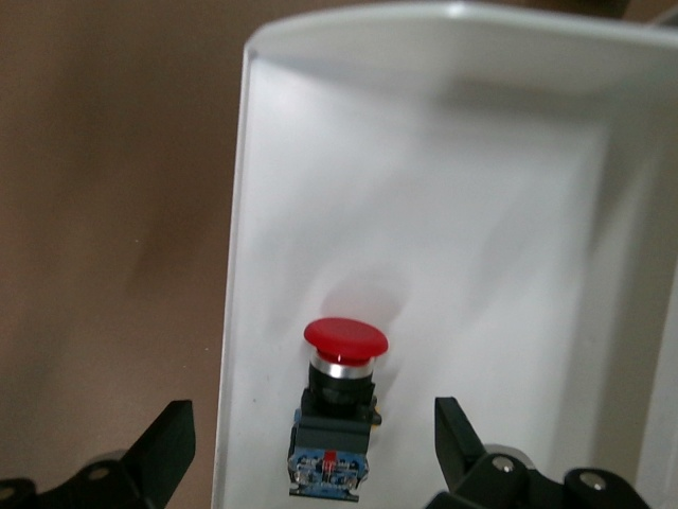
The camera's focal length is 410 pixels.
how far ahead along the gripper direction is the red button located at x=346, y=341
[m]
Approximately 0.023 meters.

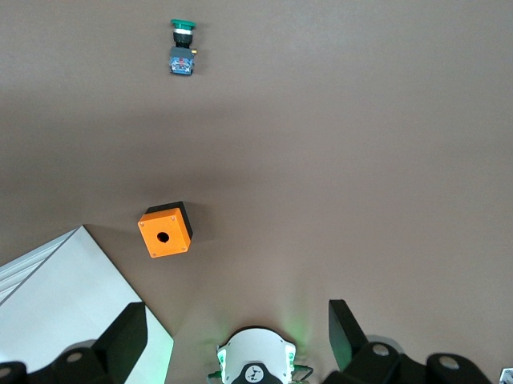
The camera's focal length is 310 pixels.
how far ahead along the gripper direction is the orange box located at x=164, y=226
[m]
Approximately 0.390 meters.

